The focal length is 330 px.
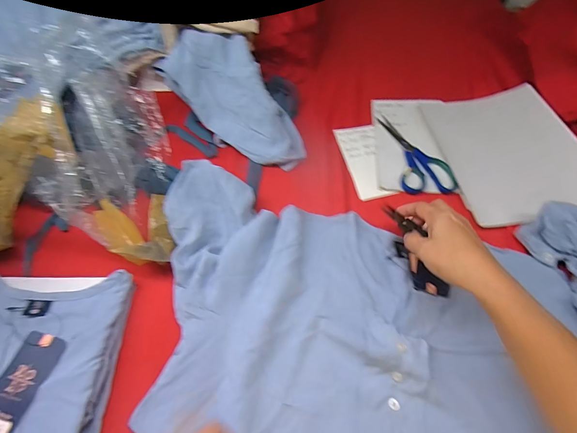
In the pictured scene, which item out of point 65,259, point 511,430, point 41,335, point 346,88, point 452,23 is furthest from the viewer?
point 452,23

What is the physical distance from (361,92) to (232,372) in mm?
538

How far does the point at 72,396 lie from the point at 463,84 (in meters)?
0.78

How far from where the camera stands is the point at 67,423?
1.106 ft

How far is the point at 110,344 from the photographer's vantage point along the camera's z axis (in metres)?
0.40

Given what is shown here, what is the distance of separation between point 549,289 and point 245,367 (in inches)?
15.16

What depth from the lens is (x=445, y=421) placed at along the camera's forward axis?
354 millimetres

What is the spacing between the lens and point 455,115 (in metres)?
0.58

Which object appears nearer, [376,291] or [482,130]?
[376,291]

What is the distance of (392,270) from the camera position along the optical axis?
0.43 meters

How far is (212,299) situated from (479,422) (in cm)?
32.6

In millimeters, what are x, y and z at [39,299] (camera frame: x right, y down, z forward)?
(-314, 104, 417)

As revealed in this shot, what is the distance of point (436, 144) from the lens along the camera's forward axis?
55.4 centimetres

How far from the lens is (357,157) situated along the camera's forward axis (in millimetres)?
553

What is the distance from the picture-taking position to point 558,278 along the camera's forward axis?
41.9cm

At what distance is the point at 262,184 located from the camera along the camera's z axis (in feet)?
1.75

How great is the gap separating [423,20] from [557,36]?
0.29 metres

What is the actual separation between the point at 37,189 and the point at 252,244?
0.881ft

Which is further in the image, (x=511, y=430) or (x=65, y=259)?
(x=65, y=259)

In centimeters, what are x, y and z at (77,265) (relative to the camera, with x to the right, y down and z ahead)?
(-32.6, 7.5, 50.9)

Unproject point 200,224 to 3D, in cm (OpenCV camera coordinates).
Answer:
(-12.2, 1.2, 45.8)

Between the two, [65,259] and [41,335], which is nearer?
[41,335]

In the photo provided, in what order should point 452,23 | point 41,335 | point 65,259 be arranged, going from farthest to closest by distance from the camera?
point 452,23, point 65,259, point 41,335
